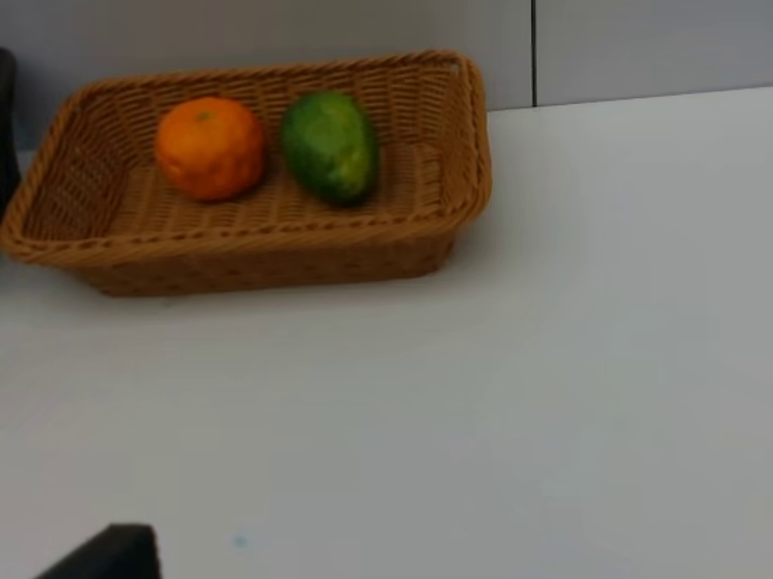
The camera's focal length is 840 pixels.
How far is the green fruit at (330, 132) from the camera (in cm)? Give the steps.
Actual size ≈ 7.6 cm
Edge pixels: (330, 92), (330, 203)
Size in the image = 203 - 92 = 111 px
Depth = focal length * actual size / size in the image = 840 * 7.6 / 111 = 57.5 cm
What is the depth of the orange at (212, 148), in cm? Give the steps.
Actual size ≈ 7.1 cm
Edge pixels: (155, 148), (263, 148)
Size in the image = 263 - 155 = 108 px
Depth = focal length * actual size / size in the image = 840 * 7.1 / 108 = 55.2 cm
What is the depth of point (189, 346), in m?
0.512
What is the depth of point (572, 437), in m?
0.441
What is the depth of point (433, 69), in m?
0.602
